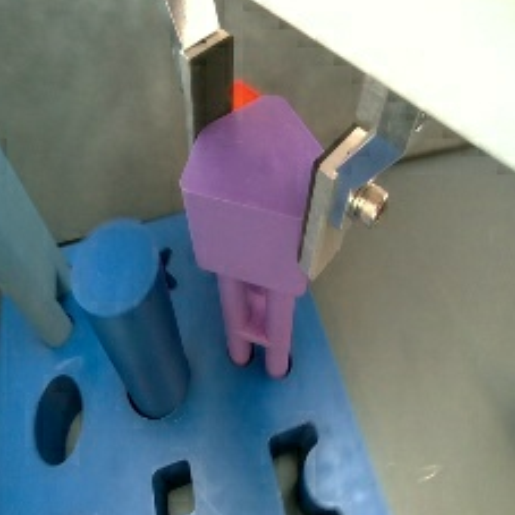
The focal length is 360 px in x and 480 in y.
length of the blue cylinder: 0.102 m
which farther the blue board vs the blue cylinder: The blue board
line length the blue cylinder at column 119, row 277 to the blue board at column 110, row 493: 0.111 m
